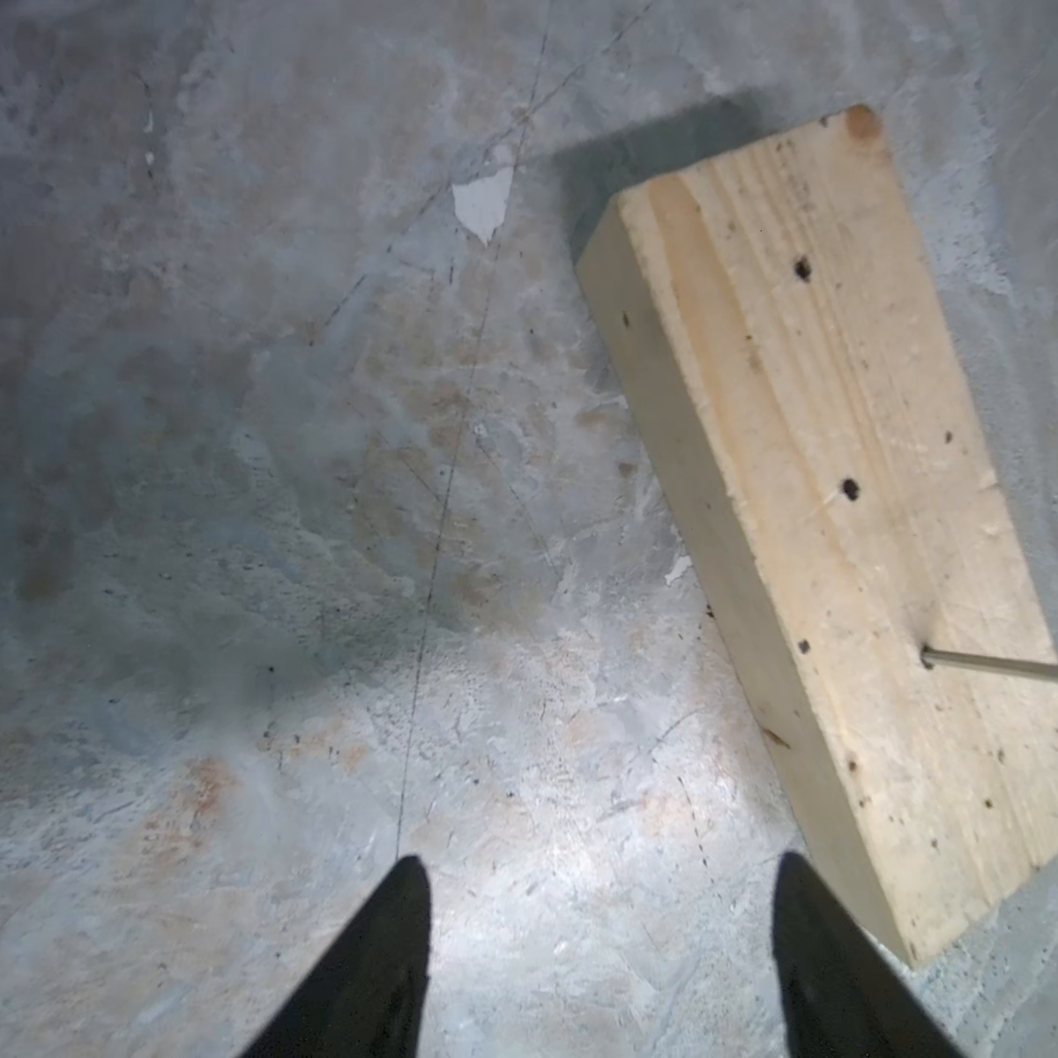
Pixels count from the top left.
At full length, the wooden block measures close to 20.0 cm.
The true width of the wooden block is 8.4 cm.
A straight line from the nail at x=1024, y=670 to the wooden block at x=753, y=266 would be 10.5 cm long.
